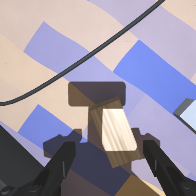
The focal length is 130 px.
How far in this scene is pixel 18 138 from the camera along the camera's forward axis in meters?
0.222

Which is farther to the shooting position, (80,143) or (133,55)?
(80,143)

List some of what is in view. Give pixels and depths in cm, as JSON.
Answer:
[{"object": "block", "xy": [114, 132], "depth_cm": 16.3}]

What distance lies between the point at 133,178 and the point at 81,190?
0.089 metres

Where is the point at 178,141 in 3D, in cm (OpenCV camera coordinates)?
(12.9, 6.8, 19.8)

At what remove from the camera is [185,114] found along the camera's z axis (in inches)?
6.82

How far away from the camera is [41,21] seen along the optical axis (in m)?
0.198

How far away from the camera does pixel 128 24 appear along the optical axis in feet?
0.613

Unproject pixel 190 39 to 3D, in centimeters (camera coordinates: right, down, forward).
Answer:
(13.6, -8.5, 18.1)

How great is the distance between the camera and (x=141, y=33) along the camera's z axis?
0.186 m

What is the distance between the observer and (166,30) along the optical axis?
0.183m

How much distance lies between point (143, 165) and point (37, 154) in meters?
0.172

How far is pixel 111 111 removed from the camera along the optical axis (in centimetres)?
16.0

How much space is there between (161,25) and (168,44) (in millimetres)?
29

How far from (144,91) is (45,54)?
0.519 ft

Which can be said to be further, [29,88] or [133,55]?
[29,88]

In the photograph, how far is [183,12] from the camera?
178 millimetres
